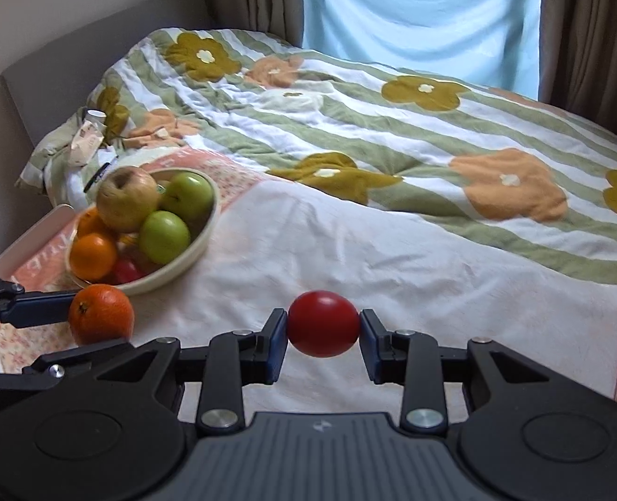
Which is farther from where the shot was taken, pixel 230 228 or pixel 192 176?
pixel 230 228

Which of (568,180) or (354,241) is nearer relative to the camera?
(354,241)

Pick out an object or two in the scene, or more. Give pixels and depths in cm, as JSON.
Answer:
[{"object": "bed", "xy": [410, 143], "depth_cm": 79.3}, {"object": "flowered quilt", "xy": [481, 134], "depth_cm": 79.3}, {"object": "orange", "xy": [102, 314], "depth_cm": 14.2}, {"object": "yellowish apple", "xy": [127, 200], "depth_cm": 30.8}, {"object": "small red fruit", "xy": [324, 324], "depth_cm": 13.2}, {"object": "cream bowl", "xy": [204, 232], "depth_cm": 32.8}]

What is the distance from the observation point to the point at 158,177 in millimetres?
420

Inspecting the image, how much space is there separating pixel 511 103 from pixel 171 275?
42.08 inches

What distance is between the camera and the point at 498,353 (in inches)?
3.18

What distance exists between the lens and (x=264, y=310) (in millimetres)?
301

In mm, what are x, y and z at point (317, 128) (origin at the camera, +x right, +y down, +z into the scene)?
(22, -326, 896)

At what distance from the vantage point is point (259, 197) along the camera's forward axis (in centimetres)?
41.1

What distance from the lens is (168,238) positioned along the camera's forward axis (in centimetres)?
31.7

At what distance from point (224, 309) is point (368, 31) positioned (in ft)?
4.936

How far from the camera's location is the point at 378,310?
28.9 cm

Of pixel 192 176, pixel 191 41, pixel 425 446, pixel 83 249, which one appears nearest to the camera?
pixel 425 446

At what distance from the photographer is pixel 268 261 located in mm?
339

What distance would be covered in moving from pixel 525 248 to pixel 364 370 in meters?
0.471

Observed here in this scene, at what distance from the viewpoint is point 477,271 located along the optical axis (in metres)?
0.306

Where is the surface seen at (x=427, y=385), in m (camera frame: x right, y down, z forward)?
(0.026, 0.030, 0.070)

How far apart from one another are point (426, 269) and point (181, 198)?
0.253 m
